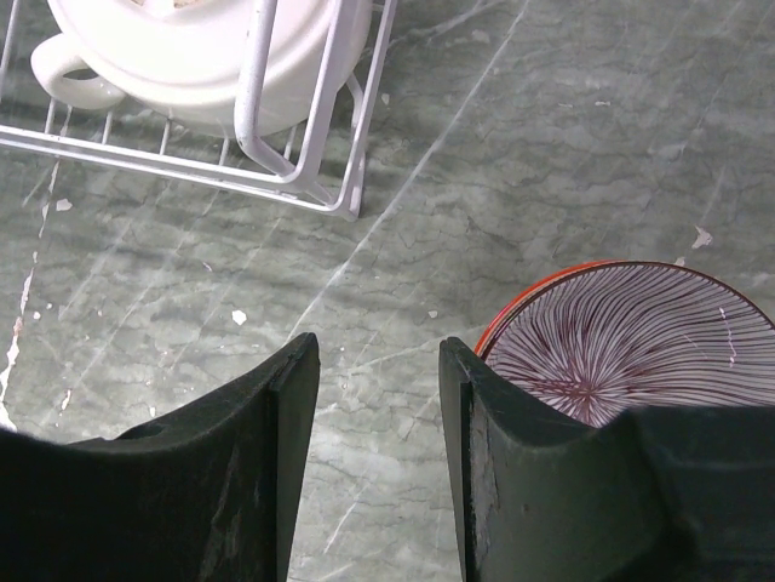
right or left: gripper position relative to the patterned bowl at [603, 338] in the photo? Return JSON. -> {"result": "left"}
In a straight line, is the small handle more than 61 millimetres from where the gripper's fingertips are? Return JSON. -> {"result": true}
Does a 10 millimetres forward stroke of the gripper leave the fingertips short of the patterned bowl at [603, 338]? Return JSON. -> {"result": true}
In the image, does the patterned bowl at [603, 338] appear up or down from the small handle? Return JSON. -> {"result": "down"}
